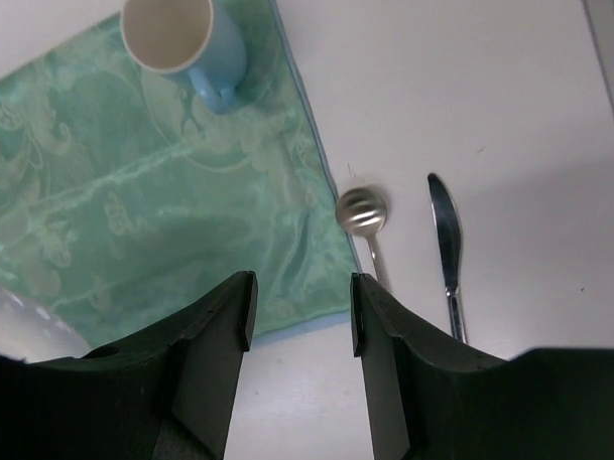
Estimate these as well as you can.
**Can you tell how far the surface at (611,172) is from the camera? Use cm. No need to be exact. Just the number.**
34

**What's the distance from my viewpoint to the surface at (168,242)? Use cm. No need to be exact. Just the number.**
43

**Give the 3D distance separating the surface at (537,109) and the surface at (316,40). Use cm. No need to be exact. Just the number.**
22

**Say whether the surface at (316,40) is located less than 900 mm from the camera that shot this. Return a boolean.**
true

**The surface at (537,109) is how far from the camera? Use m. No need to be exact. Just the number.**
0.35

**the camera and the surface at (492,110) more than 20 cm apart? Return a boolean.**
true

